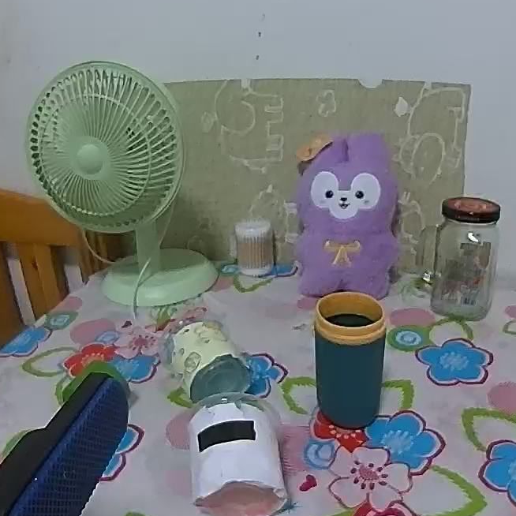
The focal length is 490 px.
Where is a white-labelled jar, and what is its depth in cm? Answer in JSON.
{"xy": [234, 454], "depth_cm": 29.9}
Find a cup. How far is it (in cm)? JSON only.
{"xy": [349, 360], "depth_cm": 38.1}
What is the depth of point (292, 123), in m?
0.694
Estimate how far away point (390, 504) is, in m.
0.324
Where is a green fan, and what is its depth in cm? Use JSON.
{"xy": [114, 182], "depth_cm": 53.0}
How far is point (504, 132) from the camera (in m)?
0.655
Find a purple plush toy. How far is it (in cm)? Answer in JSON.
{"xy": [347, 218], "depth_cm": 62.4}
